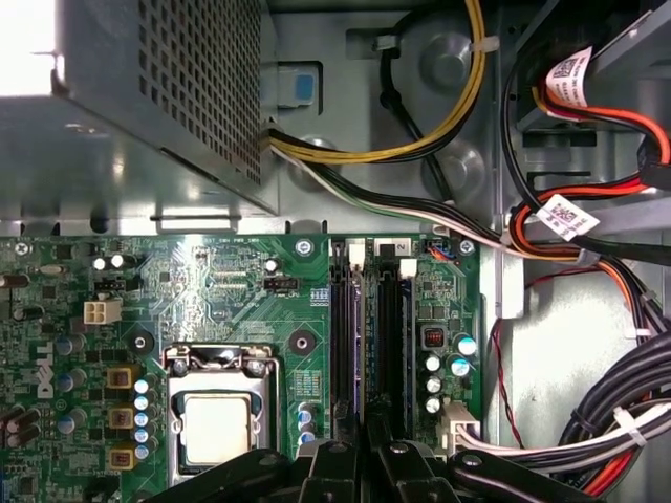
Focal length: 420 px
line length the point at (553, 419) to the processor socket located at (215, 424) - 16.0 cm.
spatial distance the ram located at (362, 335) to the point at (43, 432) - 15.7 cm.
the processor socket located at (215, 424) z distance from camera - 18.4 cm.
the point at (43, 432) camera depth - 19.2 cm.
